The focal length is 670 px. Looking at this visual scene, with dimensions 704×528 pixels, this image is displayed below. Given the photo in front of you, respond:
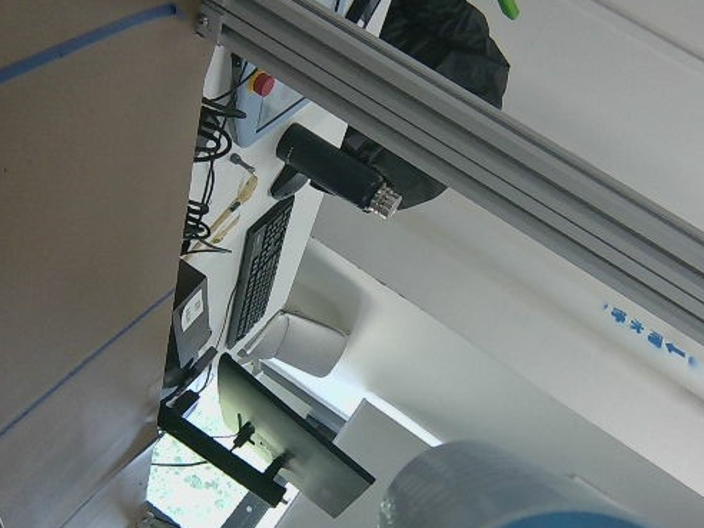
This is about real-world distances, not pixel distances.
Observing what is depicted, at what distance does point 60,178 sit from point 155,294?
0.30 m

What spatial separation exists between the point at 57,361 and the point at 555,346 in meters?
2.09

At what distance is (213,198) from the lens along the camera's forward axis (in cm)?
104.3

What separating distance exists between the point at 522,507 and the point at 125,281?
60.1 cm

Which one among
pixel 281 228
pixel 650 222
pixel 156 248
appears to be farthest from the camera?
pixel 281 228

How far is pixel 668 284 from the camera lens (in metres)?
0.45

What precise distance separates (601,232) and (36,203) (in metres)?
0.41

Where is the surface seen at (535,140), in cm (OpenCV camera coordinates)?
(12.7, -8.5, 46.4)

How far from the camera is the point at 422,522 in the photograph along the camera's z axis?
0.609 feet

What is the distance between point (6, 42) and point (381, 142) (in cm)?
25.7

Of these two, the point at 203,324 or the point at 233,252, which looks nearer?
the point at 203,324

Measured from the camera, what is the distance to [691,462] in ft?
7.55

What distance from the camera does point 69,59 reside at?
0.44 meters

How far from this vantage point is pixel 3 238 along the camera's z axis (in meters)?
0.48

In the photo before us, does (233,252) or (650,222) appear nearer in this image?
(650,222)

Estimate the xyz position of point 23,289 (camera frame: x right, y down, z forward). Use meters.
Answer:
(-0.270, 0.021, 0.542)

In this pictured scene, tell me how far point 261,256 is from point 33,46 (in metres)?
0.96

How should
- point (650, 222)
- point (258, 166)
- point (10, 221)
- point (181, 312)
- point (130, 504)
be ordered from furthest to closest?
point (130, 504)
point (258, 166)
point (181, 312)
point (10, 221)
point (650, 222)

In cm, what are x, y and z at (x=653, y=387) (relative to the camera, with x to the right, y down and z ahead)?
(110.4, 45.2, 244.6)

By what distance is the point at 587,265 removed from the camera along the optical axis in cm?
47.7

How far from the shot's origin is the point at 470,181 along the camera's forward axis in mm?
491

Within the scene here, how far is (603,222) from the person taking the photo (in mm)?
455

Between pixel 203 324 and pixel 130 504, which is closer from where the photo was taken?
pixel 203 324
